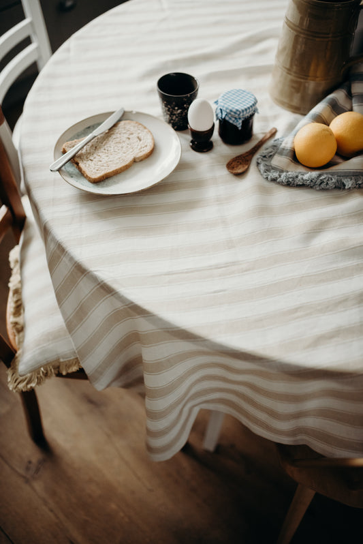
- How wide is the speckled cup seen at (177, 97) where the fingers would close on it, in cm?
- Probably around 7 centimeters.
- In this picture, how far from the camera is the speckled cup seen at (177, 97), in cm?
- The speckled cup seen at (177, 97) sits about 107 centimeters away.
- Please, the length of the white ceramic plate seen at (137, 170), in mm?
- I'd say 226 millimeters.
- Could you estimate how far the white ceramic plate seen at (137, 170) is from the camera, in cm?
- It's roughly 104 centimeters from the lens.
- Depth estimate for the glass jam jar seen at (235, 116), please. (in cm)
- Roughly 103 centimeters from the viewpoint.
